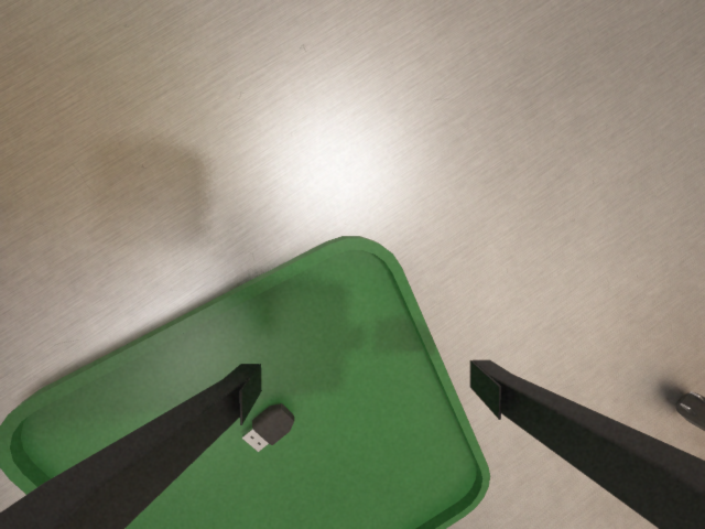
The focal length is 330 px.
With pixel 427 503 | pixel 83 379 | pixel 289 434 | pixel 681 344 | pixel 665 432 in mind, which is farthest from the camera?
pixel 665 432

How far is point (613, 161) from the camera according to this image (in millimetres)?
219

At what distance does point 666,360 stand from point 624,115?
0.207 m

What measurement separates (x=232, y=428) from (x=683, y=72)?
1.186ft

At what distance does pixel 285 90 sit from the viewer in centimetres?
16.4

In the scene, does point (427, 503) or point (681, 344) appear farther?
point (681, 344)

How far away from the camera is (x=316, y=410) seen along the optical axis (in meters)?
0.207

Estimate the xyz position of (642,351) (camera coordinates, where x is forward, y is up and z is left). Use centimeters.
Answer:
(26.7, -7.0, -23.4)

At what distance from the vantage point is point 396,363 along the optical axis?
212mm

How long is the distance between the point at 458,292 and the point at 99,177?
0.204 meters

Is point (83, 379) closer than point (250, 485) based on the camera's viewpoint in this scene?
Yes

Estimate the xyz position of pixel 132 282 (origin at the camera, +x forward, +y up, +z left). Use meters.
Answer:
(0.168, -0.009, 0.111)

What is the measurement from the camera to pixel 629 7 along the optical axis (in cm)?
19.6

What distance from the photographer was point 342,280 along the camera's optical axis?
0.191 metres

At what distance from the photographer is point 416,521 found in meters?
0.249

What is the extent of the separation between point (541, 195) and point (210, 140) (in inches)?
7.74

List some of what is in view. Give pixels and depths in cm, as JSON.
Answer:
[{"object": "charger", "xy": [693, 409], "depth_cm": 28.1}, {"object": "tray", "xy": [318, 364], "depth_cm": 20.0}, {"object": "plug", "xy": [269, 427], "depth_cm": 19.1}]

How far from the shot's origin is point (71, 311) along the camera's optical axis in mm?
165
